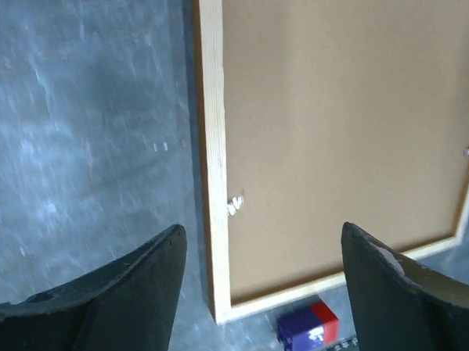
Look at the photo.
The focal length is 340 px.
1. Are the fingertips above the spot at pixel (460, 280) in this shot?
yes
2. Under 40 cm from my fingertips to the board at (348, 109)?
yes
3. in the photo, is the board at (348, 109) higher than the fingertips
yes
